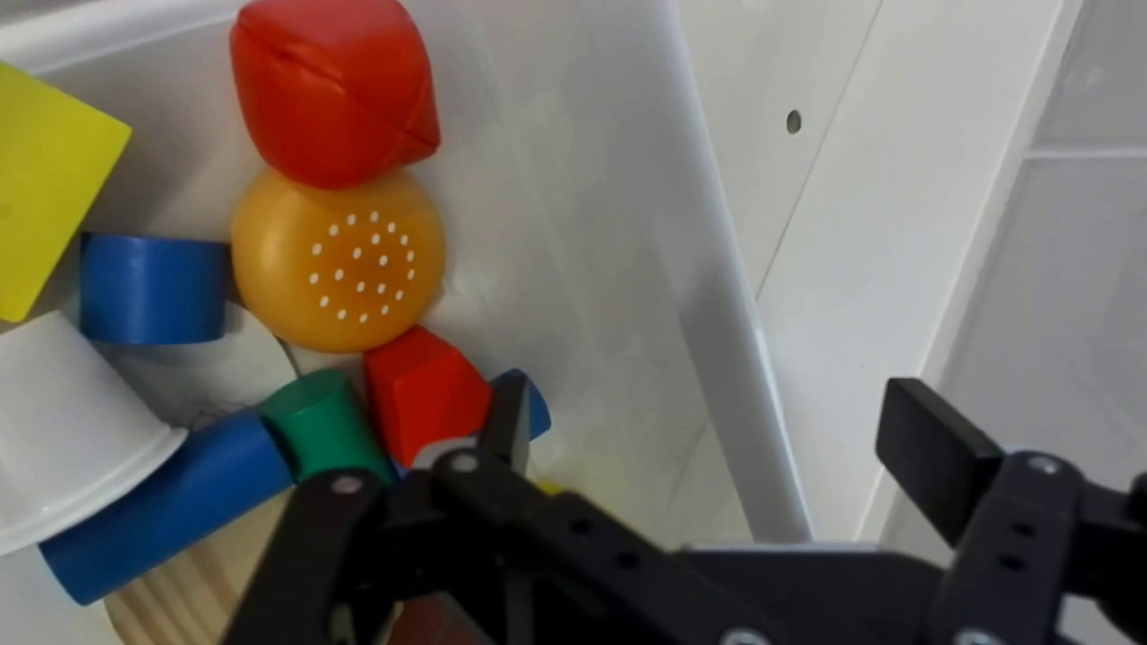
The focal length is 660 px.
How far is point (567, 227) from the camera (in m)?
0.29
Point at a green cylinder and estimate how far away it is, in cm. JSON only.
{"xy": [312, 413], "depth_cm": 20.9}
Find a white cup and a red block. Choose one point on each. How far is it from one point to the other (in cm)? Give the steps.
White cup: at (85, 440), depth ≈ 16.0 cm
Red block: at (427, 391), depth ≈ 21.9 cm
Difference in the image plane ≈ 7.0 cm
Depth difference = 21.9 - 16.0 = 5.9 cm
Distance = √(difference in the image plane² + depth difference²) = √(7.0² + 5.9²) = 9.2 cm
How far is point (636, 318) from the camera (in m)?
0.33
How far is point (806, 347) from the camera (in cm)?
35.3
